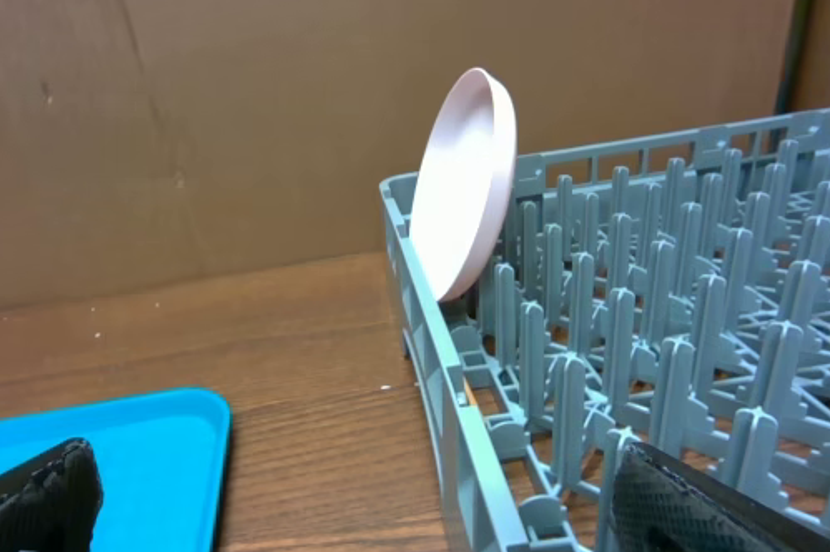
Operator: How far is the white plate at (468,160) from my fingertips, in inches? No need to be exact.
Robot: Roughly 15 inches.
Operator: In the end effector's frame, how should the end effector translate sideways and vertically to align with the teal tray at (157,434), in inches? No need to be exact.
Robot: Left: 6 inches, then down: 8 inches.
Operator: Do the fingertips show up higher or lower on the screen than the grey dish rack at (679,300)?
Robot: Lower.
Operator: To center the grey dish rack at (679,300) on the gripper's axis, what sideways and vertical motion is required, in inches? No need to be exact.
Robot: Right: 10 inches, then down: 5 inches.
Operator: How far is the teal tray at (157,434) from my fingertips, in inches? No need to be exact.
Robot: Roughly 13 inches.
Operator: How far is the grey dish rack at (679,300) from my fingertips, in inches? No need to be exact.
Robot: Roughly 16 inches.
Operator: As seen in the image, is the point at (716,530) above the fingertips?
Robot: No.
